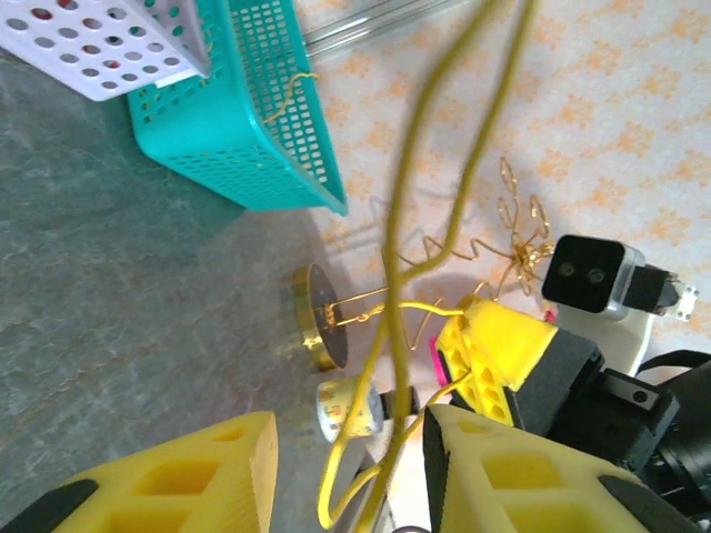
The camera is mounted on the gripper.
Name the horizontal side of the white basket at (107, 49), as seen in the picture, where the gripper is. right
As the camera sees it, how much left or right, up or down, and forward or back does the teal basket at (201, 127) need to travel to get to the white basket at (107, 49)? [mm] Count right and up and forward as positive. [-35, 27, -53]
